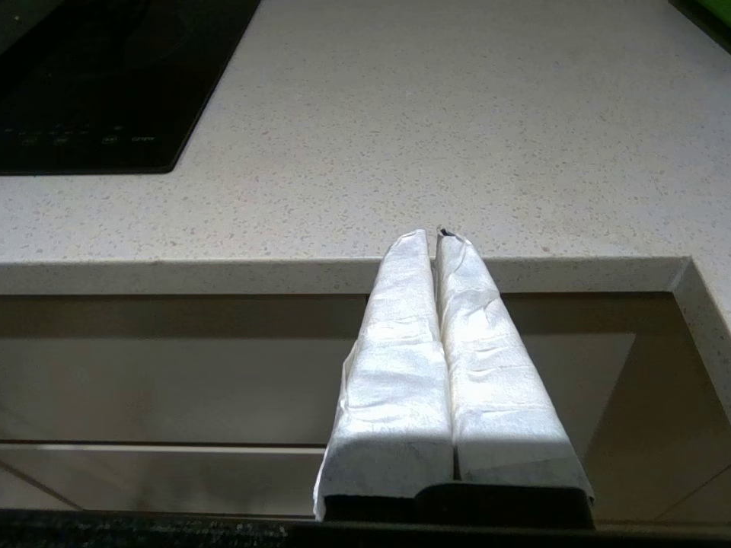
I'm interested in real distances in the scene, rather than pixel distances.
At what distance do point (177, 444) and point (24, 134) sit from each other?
1.193 feet

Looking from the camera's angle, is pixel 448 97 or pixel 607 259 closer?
pixel 607 259

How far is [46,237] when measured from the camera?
1.210 ft

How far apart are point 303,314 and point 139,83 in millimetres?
318

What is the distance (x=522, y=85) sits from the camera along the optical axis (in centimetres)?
47.5

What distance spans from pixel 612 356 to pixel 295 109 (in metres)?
0.379

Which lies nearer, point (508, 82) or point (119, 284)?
point (119, 284)

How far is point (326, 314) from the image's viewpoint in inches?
15.67

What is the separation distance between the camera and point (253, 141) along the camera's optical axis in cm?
44.0

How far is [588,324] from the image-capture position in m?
0.411

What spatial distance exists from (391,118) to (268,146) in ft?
0.379

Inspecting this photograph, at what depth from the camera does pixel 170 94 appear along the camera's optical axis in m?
0.495

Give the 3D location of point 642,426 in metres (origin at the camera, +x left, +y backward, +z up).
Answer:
(-0.276, -0.471, -0.152)

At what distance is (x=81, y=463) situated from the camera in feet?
2.016

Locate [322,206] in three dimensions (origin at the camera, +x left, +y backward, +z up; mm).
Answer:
(33, -375, 51)

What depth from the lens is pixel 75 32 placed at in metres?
0.607

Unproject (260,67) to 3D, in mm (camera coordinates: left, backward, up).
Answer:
(114, -531, 224)

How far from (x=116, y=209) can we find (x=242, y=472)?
38.1 centimetres

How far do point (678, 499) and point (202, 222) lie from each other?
510mm

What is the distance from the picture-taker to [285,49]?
0.555 m

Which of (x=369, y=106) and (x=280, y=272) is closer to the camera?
(x=280, y=272)
